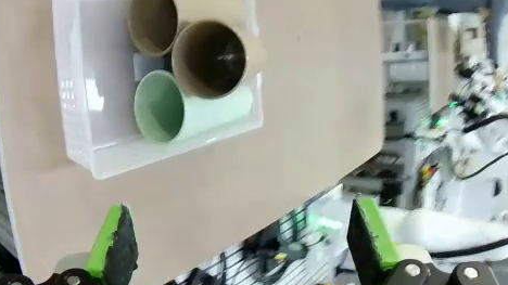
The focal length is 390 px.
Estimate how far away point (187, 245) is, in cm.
55.6
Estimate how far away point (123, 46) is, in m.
0.47
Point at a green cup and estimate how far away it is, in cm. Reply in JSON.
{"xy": [169, 115], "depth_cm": 49.1}
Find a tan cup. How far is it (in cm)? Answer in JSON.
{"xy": [160, 12], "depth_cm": 48.1}
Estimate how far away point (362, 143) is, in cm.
107.3
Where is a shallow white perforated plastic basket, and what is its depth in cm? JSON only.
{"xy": [99, 66], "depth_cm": 44.8}
